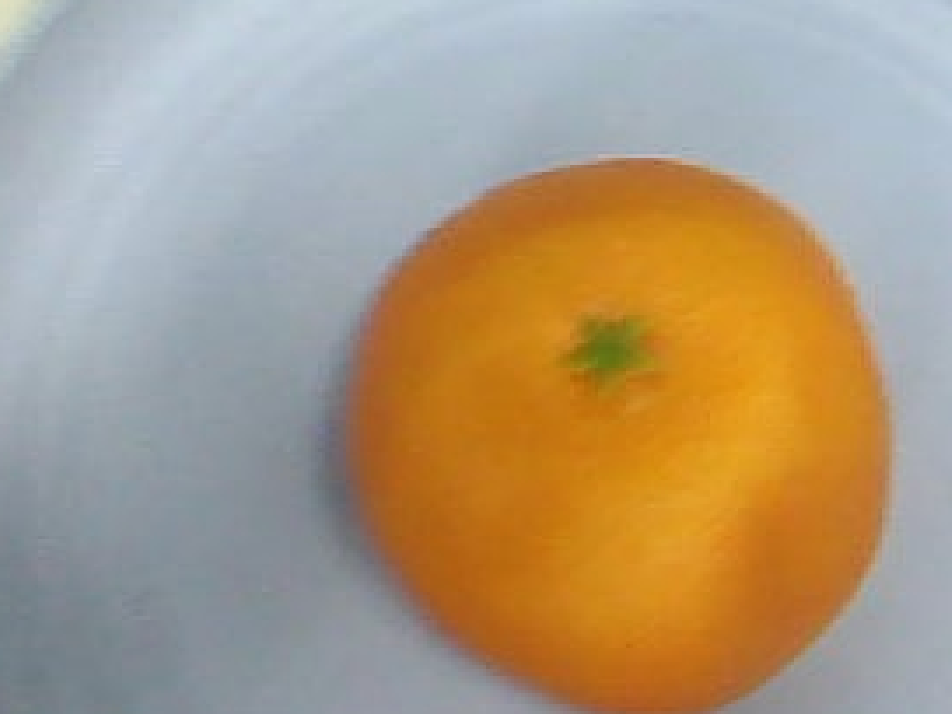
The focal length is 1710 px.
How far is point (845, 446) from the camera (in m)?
0.203
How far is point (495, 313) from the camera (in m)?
0.203
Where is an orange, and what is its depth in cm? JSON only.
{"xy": [621, 411], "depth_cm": 19.7}
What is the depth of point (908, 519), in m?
0.251
